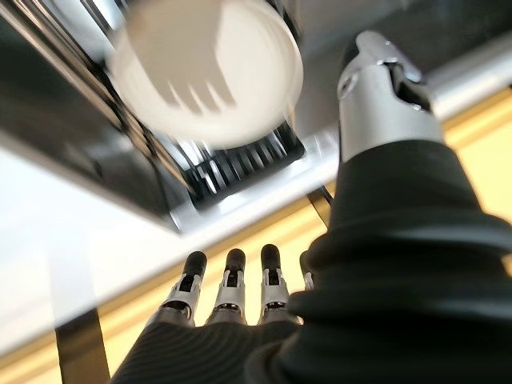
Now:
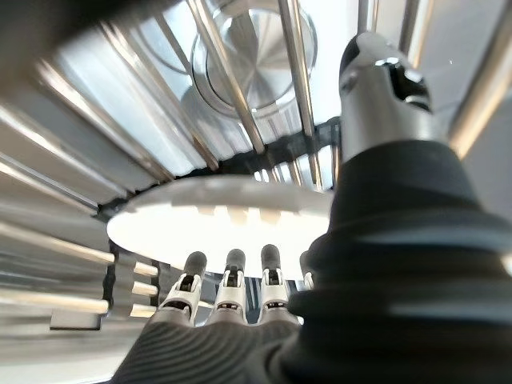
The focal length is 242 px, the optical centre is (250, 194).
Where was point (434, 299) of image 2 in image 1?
on the gripper
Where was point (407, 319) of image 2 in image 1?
on the gripper
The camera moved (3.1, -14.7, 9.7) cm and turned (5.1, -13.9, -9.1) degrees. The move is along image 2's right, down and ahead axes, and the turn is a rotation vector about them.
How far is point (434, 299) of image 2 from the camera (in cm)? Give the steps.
Match in image 1: it moves with the camera, so can't triangulate
Estimated depth ~ 4.1 cm
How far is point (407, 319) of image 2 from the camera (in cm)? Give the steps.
Match in image 1: it moves with the camera, so can't triangulate
Estimated depth ~ 4.2 cm
